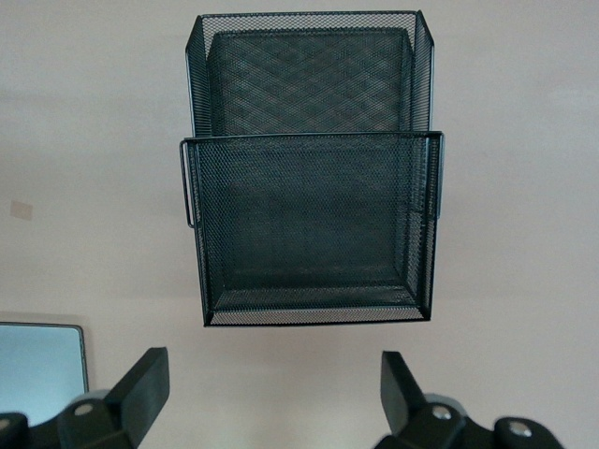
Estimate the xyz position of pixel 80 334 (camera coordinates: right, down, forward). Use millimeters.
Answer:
(-339, 166, 550)

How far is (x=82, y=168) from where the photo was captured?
1.635 ft

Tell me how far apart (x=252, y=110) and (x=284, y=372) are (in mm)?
398

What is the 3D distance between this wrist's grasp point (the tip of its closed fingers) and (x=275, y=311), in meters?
0.249

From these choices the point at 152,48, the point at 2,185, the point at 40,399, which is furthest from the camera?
the point at 40,399

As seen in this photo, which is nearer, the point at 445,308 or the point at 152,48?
the point at 152,48

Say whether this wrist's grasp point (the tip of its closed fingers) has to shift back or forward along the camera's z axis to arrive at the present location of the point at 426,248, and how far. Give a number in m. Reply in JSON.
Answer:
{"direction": "forward", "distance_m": 0.230}

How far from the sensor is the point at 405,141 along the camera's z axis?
1.601 ft

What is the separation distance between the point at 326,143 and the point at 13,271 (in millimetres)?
496

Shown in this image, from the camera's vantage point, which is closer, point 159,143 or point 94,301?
point 159,143

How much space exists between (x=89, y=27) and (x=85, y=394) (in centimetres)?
54.3

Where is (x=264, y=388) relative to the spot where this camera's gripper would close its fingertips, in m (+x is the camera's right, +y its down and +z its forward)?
(-0.049, 0.201, 0.414)

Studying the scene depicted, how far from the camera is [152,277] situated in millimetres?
535

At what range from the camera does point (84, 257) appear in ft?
1.731

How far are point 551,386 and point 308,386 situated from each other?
1.298 ft

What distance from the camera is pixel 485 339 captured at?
1.846 feet

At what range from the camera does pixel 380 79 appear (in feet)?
1.553

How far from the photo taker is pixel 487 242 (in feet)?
1.733

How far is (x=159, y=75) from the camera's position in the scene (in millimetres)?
473

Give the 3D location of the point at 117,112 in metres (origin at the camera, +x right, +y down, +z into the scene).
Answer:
(-0.247, -0.152, 0.482)

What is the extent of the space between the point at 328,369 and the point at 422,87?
16.86 inches

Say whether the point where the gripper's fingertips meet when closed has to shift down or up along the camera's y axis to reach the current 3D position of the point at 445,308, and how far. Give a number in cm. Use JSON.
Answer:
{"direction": "down", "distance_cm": 6.6}

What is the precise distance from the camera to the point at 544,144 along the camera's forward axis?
0.497m

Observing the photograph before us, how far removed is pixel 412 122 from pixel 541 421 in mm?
548

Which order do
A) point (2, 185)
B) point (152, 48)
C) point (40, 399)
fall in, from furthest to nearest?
point (40, 399) → point (2, 185) → point (152, 48)

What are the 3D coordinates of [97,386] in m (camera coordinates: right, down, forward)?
(-0.328, 0.259, 0.577)

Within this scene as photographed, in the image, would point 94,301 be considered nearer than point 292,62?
No
